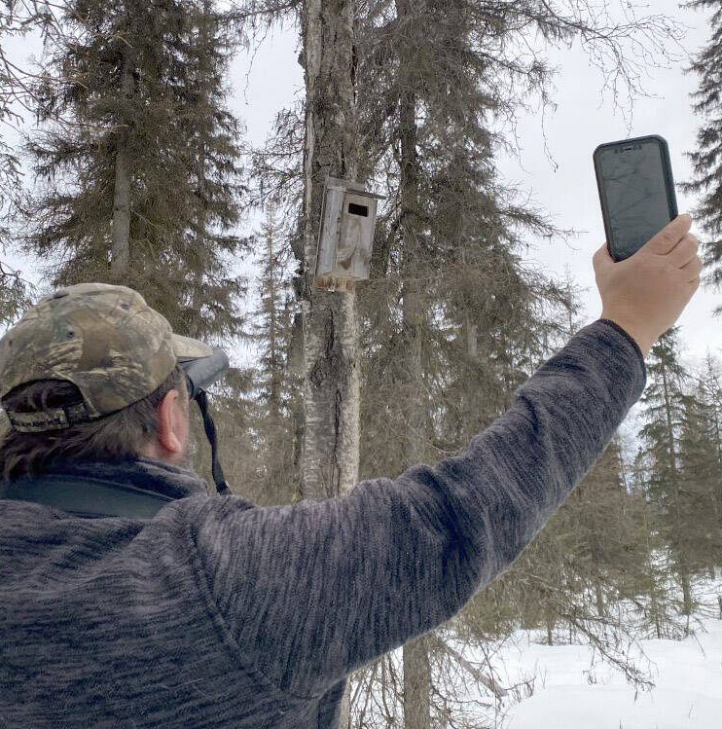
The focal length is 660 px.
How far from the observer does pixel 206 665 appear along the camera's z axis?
807 millimetres

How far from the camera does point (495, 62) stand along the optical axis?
6.00 metres

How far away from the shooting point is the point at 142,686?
0.80m

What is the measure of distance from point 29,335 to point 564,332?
6300 millimetres

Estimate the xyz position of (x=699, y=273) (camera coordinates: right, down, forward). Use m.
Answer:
(0.53, -0.14, 1.01)

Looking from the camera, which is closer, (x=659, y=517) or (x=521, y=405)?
(x=521, y=405)

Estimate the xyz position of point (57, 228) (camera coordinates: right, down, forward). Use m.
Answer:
(-4.49, -2.02, 9.86)

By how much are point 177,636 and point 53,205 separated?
10.2 m

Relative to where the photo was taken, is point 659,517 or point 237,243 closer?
point 237,243

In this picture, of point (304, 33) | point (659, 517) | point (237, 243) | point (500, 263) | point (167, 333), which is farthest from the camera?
point (659, 517)

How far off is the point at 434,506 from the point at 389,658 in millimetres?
5016

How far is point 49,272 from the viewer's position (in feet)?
32.3

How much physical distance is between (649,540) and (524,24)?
43.4ft

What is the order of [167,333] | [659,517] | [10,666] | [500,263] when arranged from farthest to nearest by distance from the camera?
[659,517]
[500,263]
[167,333]
[10,666]

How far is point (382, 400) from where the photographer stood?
6436mm

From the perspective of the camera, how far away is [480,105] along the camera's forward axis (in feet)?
19.6

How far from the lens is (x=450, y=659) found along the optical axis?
5.98 metres

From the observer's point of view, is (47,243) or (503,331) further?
(47,243)

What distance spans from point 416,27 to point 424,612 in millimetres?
4953

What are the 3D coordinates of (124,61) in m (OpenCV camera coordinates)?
(-3.43, -4.38, 9.67)

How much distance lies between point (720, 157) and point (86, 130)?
43.7 ft

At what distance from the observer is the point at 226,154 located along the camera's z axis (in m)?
11.2

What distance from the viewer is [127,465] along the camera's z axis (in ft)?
3.30
